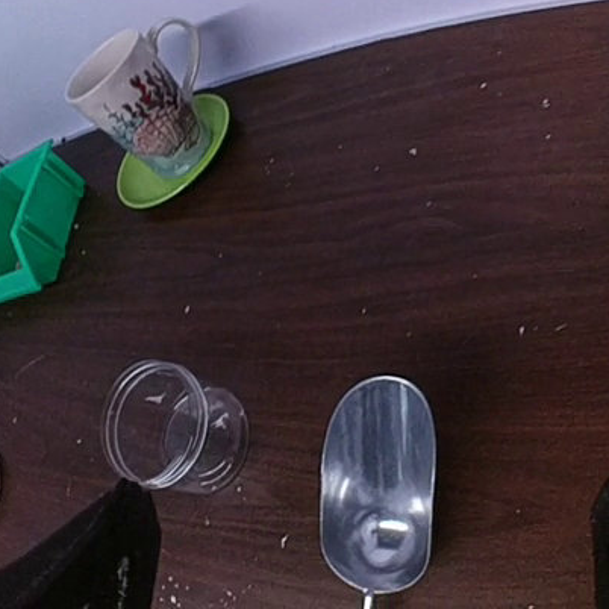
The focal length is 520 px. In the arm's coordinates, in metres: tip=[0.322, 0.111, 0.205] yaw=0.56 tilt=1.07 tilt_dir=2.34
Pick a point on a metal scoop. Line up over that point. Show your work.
Metal scoop: at (381, 441)
Where the gripper would land: (503, 536)
Gap right in the image ~ -0.047 m
Gap up in the image ~ 0.049 m
Image right, in the arm's axes = (cos(yaw), sin(yaw)) = (cos(0.56), sin(0.56)) = (0.847, 0.531)
Image up, in the arm's axes = (-sin(yaw), cos(yaw)) = (-0.531, 0.847)
Move = gap right * image right + gap up * image up = -0.047 * (0.847, 0.531) + 0.049 * (-0.531, 0.847) = (-0.066, 0.017) m
Target = tip + move = (0.322, 0.111) + (-0.066, 0.017) = (0.256, 0.128) m
Length of the move = sqrt((-0.066)**2 + 0.017**2) = 0.068 m
Lined up already (within 0.02 m)? 0.068 >= 0.02, so no
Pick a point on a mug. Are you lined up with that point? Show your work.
Mug: at (124, 90)
Where the gripper would land: (503, 536)
Gap right in the image ~ -0.245 m
Gap up in the image ~ 0.336 m
Image right, in the arm's axes = (cos(yaw), sin(yaw)) = (cos(0.56), sin(0.56)) = (0.847, 0.531)
Image up, in the arm's axes = (-sin(yaw), cos(yaw)) = (-0.531, 0.847)
Move = gap right * image right + gap up * image up = -0.245 * (0.847, 0.531) + 0.336 * (-0.531, 0.847) = (-0.386, 0.154) m
Target = tip + move = (0.322, 0.111) + (-0.386, 0.154) = (-0.064, 0.265) m
Length of the move = sqrt((-0.386)**2 + 0.154**2) = 0.416 m
Lined up (within 0.02 m)? 0.416 >= 0.02, so no
